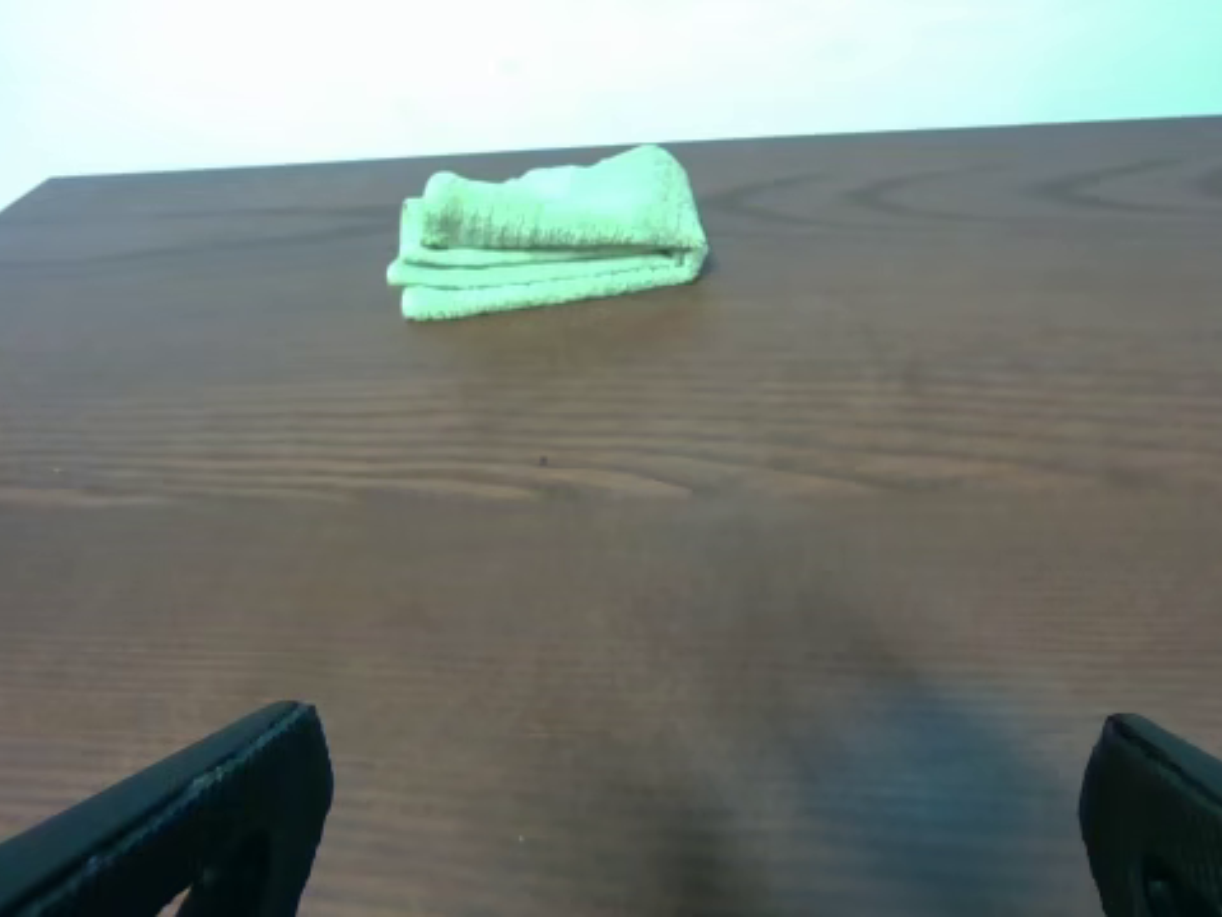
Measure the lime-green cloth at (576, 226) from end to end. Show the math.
Physical size ≈ 15.4 cm
Edges: (399, 251), (697, 210)
Size in pixels = √((697 − 399)² + (251 − 210)²) = 301 px
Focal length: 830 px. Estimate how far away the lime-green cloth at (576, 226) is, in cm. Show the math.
Distance = focal length × physical size ÷ size in pixels = 830 × 15.4 ÷ 301 = 42.5 cm
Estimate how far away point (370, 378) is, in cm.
39.7
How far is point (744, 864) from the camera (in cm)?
22.0
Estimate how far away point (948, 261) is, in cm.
44.2
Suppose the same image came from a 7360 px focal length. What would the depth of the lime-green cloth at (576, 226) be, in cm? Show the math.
Distance = focal length × physical size ÷ size in pixels = 7360 × 15.4 ÷ 301 = 376.6 cm
